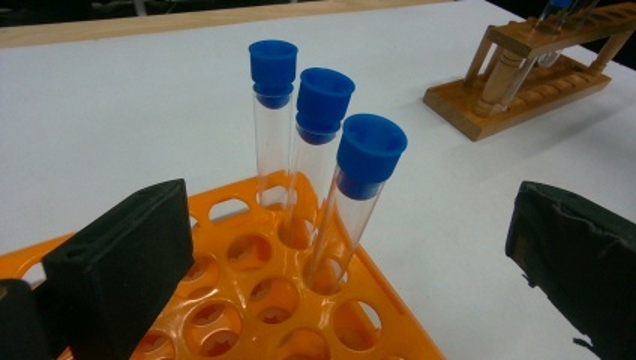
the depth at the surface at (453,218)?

22.3 cm

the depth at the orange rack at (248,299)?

11.9 cm

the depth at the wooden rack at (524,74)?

27.3 cm

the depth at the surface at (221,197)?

15.0 cm

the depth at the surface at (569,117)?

33.3 cm

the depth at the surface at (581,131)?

31.8 cm

